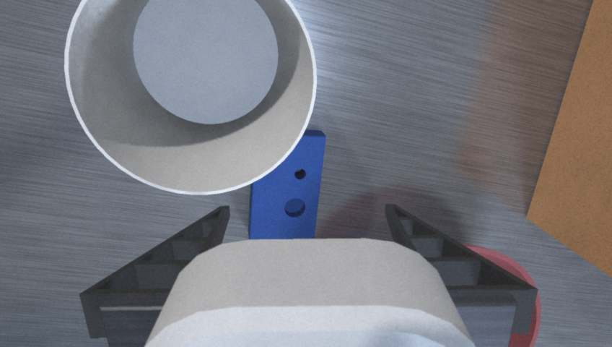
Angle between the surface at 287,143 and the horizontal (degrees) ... 90
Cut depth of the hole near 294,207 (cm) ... 0.6
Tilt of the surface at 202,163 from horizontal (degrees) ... 89
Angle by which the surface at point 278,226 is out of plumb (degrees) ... 90
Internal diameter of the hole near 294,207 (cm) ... 1.2
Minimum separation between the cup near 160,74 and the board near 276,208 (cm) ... 0.7
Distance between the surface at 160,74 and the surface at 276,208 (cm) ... 9.0
